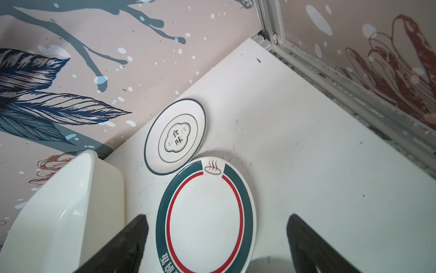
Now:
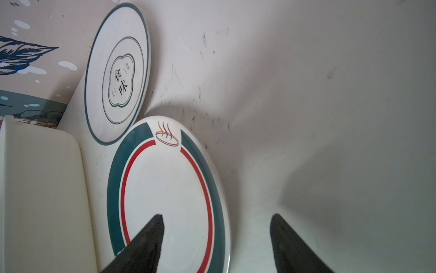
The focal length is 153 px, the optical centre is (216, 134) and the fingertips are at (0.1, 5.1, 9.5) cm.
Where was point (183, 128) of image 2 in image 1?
[227, 163]
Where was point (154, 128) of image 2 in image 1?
[205, 164]
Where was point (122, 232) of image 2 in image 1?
[166, 241]
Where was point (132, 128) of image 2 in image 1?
[190, 163]
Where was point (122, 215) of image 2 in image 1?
[167, 227]
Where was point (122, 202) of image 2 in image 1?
[168, 217]
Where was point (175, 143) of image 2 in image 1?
[218, 173]
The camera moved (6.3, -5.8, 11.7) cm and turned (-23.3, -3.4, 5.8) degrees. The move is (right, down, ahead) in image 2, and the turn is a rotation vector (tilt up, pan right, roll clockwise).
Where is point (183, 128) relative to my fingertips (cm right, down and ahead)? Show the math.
Match in image 1: (227, 163)
Lens distortion: small
Without the rotation = (227, 163) rotated by (23.3, 3.4, -5.8) degrees = (236, 98)
Parallax in x = 236 - 183 = 53 px
Pixels from centre = 236 - 216 = 20 px
Depth = (focal length * move right - pixels from centre * move ahead) / parallax = (153 * 6.3 - 20 * 11.7) / 53 = (963.9 - 234) / 53 = 729.9 / 53 = 13.8 cm
Right of the camera = (x - centre x) * depth / focal length = (183 - 216) * 13.8 / 153 = -3.0 cm
Down from the camera = (y - centre y) * depth / focal length = (128 - 134) * 13.8 / 153 = -0.5 cm
Offset = (right, down, depth) - fingertips = (-3.0, -0.5, 13.8) - (0.1, 5.1, 9.5) = (-3.1, -5.6, 4.3) cm
If I closed now, would that point be between the fingertips? no
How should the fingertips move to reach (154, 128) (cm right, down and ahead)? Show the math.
Match in image 1: (205, 164)
Lens distortion: small
Without the rotation = (205, 164) rotated by (23.3, 3.4, -5.8) degrees = (214, 101)
Parallax in x = 214 - 154 = 60 px
Pixels from centre = 214 - 216 = -2 px
Depth = (focal length * move right - pixels from centre * move ahead) / parallax = (153 * 6.3 - (-2) * 11.7) / 60 = (963.9 - (-23.4)) / 60 = 987.3 / 60 = 16.5 cm
Right of the camera = (x - centre x) * depth / focal length = (154 - 216) * 16.5 / 153 = -6.7 cm
Down from the camera = (y - centre y) * depth / focal length = (128 - 134) * 16.5 / 153 = -0.6 cm
Offset = (right, down, depth) - fingertips = (-6.7, -0.6, 16.5) - (0.1, 5.1, 9.5) = (-6.8, -5.7, 7.0) cm
If I closed now, would that point be between the fingertips? no
